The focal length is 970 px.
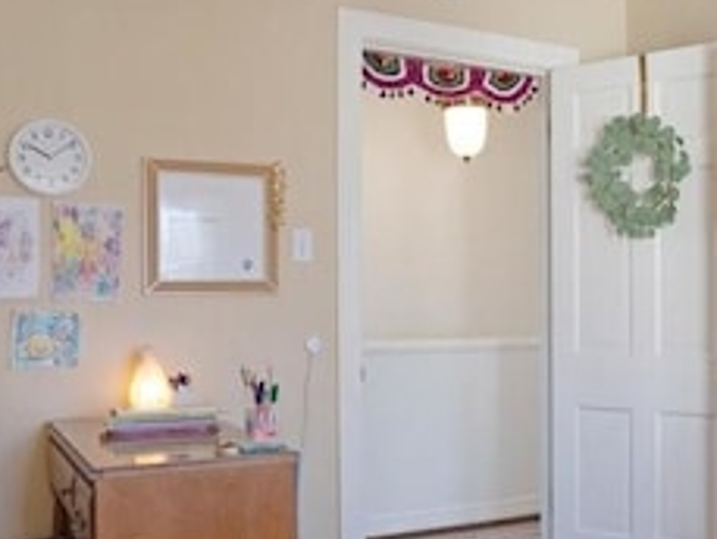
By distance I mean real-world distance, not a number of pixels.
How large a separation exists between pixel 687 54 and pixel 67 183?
2146 millimetres

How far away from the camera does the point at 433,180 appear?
5121mm

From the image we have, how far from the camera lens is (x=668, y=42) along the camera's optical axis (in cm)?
382

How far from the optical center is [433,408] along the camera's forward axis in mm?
4920

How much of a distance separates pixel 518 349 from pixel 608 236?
1.58m

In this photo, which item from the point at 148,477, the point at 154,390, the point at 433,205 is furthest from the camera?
the point at 433,205

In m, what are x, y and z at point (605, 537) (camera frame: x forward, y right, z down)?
(3.64, 0.97, 1.05)

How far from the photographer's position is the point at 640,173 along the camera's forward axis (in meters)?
3.55

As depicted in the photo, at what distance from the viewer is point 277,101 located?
3498 millimetres

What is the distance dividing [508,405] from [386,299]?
874 mm

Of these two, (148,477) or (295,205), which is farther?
(295,205)

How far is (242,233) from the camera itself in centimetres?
343

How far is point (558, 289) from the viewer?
12.5 feet

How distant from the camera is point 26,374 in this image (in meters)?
3.16

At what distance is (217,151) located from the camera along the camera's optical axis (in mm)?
3413

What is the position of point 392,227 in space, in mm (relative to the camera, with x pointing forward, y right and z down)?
(5038, 205, -211)

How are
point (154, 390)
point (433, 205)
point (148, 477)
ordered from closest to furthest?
point (148, 477) < point (154, 390) < point (433, 205)

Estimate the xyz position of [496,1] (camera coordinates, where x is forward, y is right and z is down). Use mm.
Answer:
(3848, 563, -1053)

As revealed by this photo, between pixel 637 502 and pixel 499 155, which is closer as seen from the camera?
pixel 637 502

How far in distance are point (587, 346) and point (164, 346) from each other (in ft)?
5.18

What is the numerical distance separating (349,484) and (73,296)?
1.12 m

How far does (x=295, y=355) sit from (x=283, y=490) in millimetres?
1175
